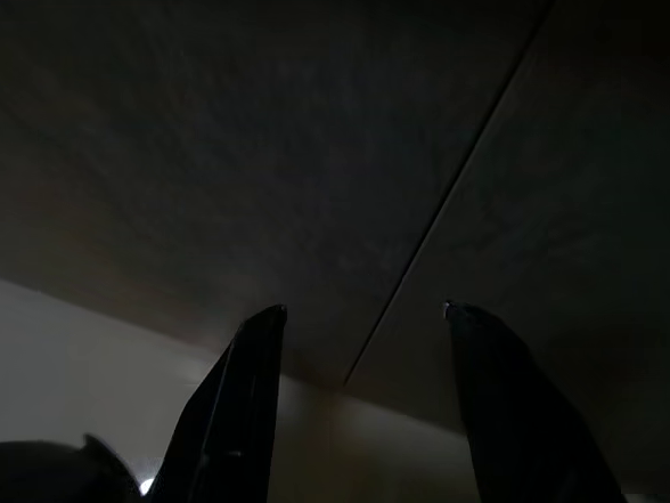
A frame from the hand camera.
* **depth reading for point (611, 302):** 0.206 metres
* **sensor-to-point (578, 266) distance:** 0.188 metres
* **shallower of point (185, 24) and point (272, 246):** Point (185, 24)
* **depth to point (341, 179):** 0.183 metres
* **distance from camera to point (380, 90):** 0.135 metres
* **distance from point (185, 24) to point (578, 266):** 0.169 metres
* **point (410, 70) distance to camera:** 0.125 metres
